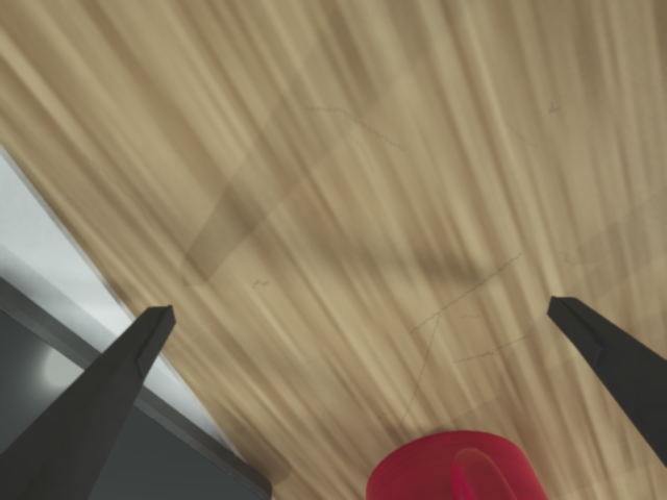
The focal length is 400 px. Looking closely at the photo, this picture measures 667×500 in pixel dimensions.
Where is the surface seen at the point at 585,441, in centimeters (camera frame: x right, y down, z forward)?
(10.1, 7.7, 16.0)

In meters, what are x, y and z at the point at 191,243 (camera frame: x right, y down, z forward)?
(-0.040, -0.002, 0.113)

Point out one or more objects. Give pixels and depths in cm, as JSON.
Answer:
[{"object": "phone", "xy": [148, 435], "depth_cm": 13.1}]

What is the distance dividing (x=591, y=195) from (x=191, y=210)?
0.365 ft

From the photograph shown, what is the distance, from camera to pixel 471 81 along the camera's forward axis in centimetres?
9.7

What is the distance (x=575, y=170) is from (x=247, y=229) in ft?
0.300

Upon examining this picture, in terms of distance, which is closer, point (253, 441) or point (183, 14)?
point (183, 14)

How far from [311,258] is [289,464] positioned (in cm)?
9.2

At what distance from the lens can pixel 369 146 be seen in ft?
0.338

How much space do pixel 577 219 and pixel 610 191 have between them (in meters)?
0.011

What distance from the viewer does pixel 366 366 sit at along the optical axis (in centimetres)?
13.7

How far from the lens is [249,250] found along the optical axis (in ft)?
0.376

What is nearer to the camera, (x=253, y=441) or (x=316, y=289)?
(x=316, y=289)

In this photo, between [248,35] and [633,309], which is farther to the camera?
[633,309]

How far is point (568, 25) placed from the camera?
9.3 cm

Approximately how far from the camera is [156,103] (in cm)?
9.6

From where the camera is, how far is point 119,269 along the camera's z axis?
0.378 feet

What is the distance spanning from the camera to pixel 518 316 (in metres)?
0.130
